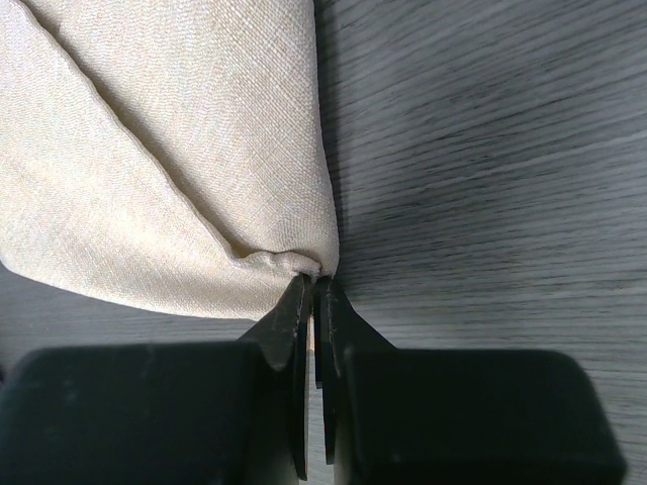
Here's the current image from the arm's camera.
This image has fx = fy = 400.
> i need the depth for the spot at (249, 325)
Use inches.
7.5 inches
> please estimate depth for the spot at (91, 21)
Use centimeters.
14.0 centimeters
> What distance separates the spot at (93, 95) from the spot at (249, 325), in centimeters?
11.8 centimeters
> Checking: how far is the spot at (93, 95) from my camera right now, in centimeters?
15.6 centimeters
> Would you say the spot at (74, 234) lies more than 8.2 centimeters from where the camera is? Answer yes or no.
Yes
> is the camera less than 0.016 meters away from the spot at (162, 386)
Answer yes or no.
No
